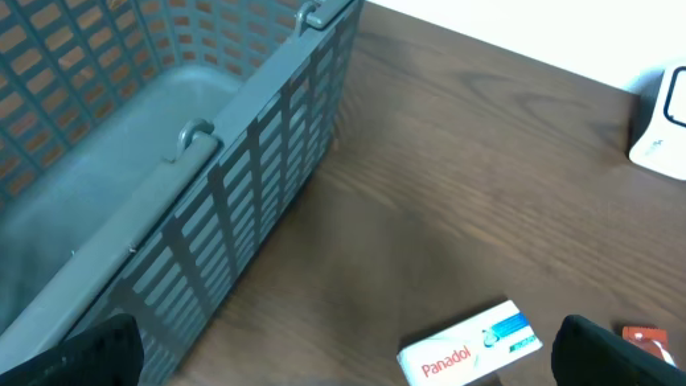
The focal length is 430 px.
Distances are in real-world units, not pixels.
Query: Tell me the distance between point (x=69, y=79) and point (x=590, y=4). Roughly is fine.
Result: approx 0.64 meters
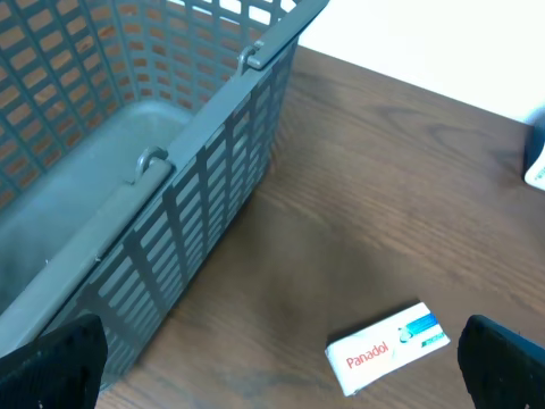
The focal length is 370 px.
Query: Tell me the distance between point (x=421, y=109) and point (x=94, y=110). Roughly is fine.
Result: approx 0.51 meters
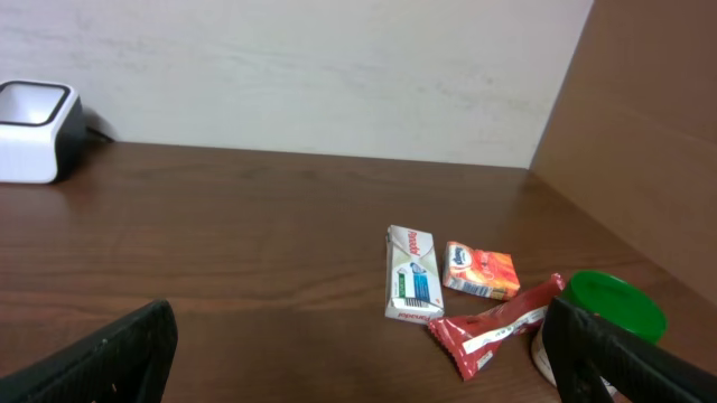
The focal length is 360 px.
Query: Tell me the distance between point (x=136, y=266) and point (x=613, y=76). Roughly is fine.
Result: approx 0.70 meters
